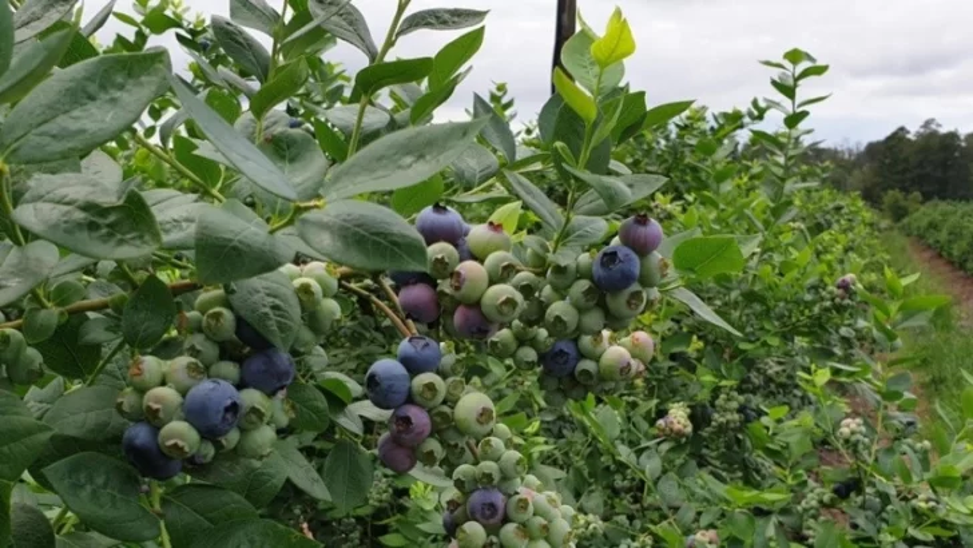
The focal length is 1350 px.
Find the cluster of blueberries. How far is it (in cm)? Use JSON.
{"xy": [221, 382], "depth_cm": 35.1}
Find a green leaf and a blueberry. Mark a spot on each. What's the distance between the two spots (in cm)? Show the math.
Green leaf: pixel (401, 159), depth ≈ 34.3 cm
Blueberry: pixel (149, 452), depth ≈ 35.4 cm
Offset across the image ≈ 10.1 cm
Depth offset = 35.4 − 34.3 = 1.1 cm
Straight-line distance = √(offset across the image² + depth offset²) = √(10.1² + 1.1²) = 10.2 cm
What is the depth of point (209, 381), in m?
0.351
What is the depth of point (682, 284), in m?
0.455
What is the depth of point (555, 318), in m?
0.420
